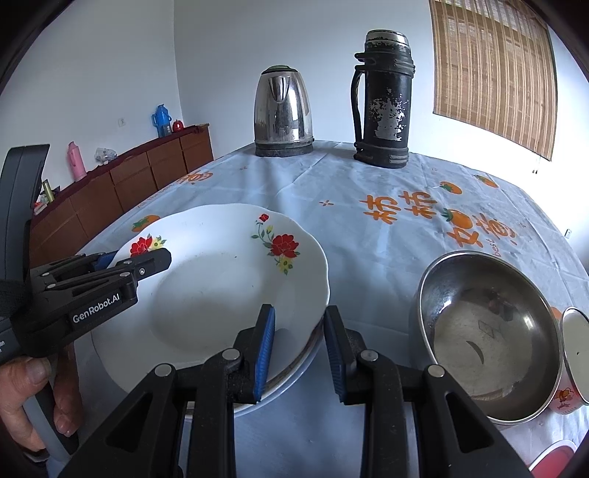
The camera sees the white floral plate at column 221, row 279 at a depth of 18.1 centimeters.
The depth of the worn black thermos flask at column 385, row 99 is 36.0 centimeters.
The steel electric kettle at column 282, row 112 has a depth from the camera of 47.5 centimeters.
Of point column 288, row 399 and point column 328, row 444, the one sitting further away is point column 288, row 399.
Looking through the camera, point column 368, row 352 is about 7.8 centimeters away.
